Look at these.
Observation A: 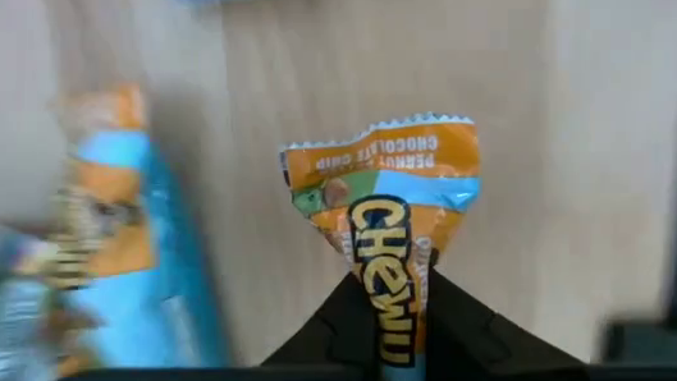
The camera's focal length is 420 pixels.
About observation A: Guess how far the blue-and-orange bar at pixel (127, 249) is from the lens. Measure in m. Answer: Approx. 0.11 metres
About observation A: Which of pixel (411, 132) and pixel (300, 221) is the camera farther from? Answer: Pixel (300, 221)
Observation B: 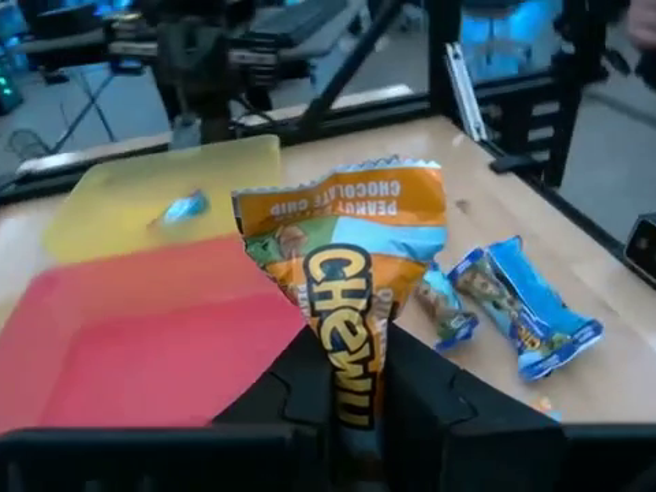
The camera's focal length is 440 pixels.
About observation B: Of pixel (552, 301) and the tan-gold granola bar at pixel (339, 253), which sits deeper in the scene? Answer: Pixel (552, 301)
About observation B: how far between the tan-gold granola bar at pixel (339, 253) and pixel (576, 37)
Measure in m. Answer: Approx. 0.80 metres
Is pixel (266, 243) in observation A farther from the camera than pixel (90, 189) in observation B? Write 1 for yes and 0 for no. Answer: 0
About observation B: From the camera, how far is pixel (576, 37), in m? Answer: Approx. 0.70 metres
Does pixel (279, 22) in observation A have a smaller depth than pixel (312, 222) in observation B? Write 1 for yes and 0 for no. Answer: 0
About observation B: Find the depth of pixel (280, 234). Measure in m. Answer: Approx. 0.09 metres
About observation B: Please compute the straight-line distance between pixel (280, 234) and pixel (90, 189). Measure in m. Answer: Approx. 0.54 metres
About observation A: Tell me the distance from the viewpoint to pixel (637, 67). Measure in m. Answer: Approx. 0.12 metres
